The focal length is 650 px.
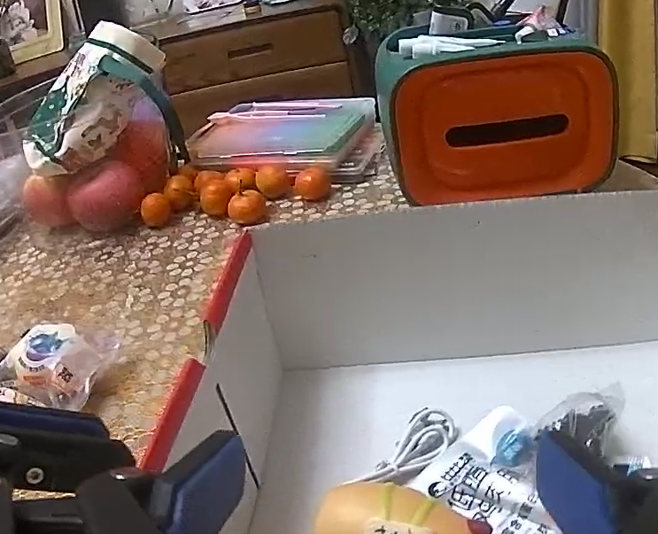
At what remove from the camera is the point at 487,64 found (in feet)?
1.556

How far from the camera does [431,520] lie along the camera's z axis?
26.2cm

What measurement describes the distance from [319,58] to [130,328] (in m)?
1.331

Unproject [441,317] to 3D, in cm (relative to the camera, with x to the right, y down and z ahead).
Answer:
(6.7, 3.0, 39.4)

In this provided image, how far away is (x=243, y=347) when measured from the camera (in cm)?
35.3

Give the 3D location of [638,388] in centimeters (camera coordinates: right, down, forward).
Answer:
(18.1, 7.1, 35.5)

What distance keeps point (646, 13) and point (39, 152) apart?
138.7cm

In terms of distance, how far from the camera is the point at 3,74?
182.1 centimetres

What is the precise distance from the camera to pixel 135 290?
567 mm

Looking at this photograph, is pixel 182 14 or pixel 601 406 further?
pixel 182 14

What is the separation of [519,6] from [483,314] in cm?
144.0

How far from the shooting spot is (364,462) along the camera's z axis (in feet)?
1.158

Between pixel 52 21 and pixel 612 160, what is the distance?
1959 mm

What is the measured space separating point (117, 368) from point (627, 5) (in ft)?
4.712

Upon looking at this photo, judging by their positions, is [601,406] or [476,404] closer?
[601,406]

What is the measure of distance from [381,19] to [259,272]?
1428 millimetres

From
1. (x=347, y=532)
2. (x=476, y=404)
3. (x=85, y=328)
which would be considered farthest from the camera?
(x=85, y=328)

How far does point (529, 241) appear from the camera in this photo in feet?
1.178

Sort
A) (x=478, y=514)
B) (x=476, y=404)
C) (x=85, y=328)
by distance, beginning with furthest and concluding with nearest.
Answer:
(x=85, y=328), (x=476, y=404), (x=478, y=514)

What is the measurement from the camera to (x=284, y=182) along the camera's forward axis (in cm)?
65.7

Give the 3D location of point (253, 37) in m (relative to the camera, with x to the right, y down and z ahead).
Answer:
(-0.207, -0.608, 1.680)

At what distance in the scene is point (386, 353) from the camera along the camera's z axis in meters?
0.414
